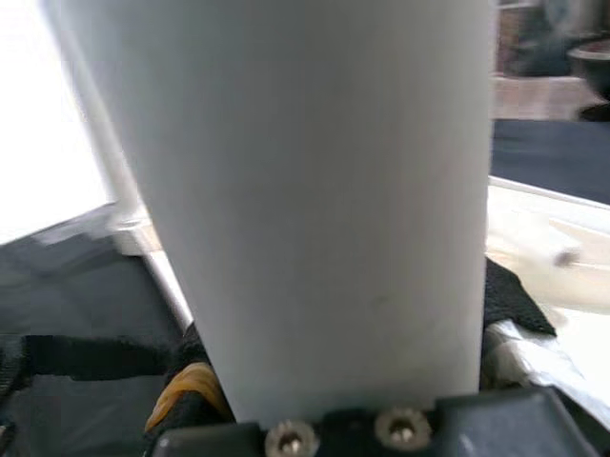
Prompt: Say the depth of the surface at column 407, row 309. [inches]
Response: Somewhere near 2.2 inches.

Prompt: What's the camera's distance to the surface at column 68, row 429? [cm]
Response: 22.1 centimetres.

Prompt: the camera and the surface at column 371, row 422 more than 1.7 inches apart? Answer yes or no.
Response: yes

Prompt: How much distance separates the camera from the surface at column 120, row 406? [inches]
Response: 9.1 inches.

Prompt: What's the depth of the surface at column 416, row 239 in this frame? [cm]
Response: Maybe 5.1 centimetres.

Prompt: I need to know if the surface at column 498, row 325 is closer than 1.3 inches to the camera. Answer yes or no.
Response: no

